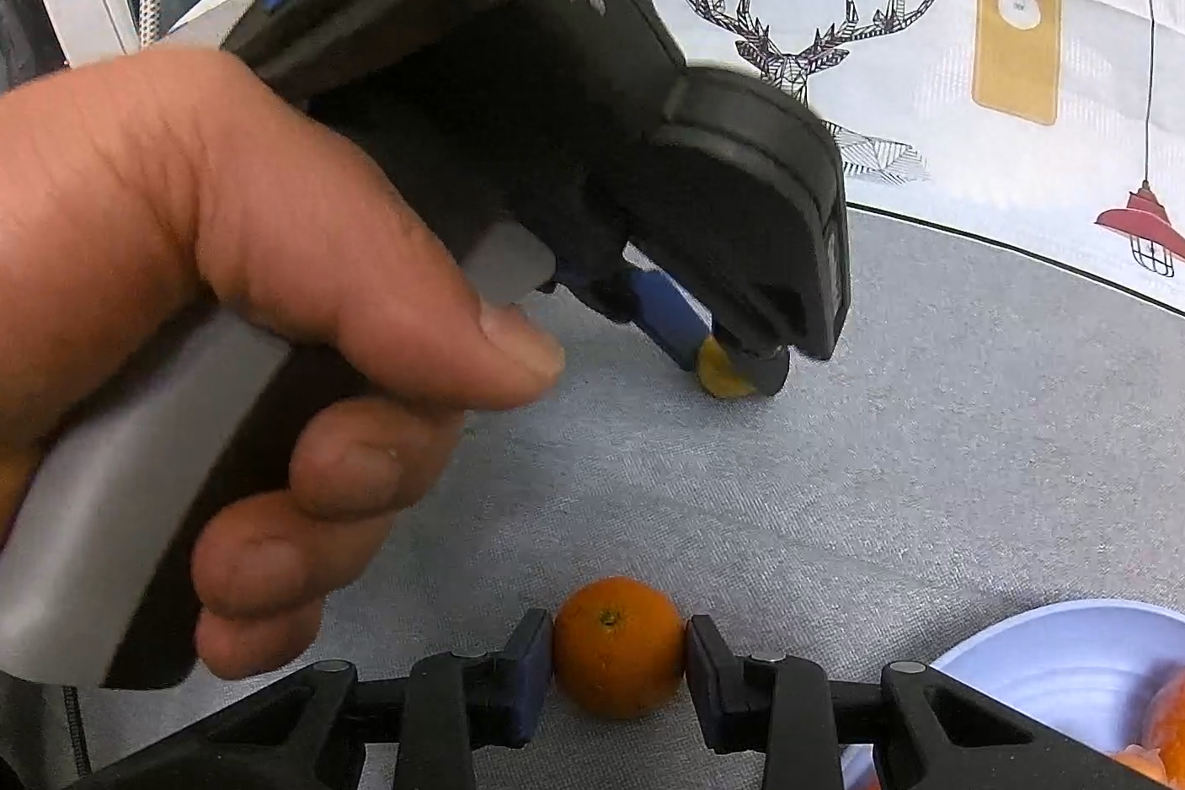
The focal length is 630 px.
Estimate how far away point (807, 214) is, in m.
0.094
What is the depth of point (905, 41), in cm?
31.0
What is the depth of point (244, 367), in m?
0.080
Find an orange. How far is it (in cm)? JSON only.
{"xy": [618, 647], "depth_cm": 13.8}
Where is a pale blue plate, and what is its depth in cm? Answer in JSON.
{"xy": [1073, 675], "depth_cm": 14.7}
